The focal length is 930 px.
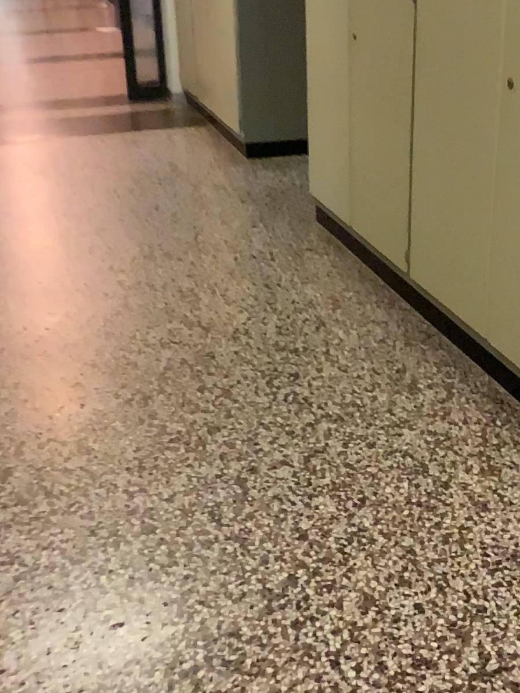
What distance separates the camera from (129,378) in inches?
123

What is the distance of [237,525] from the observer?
238 cm

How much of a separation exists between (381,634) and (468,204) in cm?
141

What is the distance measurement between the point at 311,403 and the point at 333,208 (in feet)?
5.01

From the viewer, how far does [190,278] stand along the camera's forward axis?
3.90 metres

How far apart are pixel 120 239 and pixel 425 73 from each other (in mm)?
1871

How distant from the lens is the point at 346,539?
2.31 meters

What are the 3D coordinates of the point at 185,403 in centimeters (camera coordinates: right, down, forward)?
(-23, 18, 294)

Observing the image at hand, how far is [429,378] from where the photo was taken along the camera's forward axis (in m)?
3.00

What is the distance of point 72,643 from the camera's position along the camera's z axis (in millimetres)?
2027

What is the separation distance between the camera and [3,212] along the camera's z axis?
189 inches

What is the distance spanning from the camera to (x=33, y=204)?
16.1 feet

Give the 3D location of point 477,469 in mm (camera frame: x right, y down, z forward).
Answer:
(586, 330, 2531)

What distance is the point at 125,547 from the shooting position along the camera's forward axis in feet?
7.61

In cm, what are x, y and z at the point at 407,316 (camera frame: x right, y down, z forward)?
(55, -11, 343)

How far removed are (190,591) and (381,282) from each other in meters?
1.89
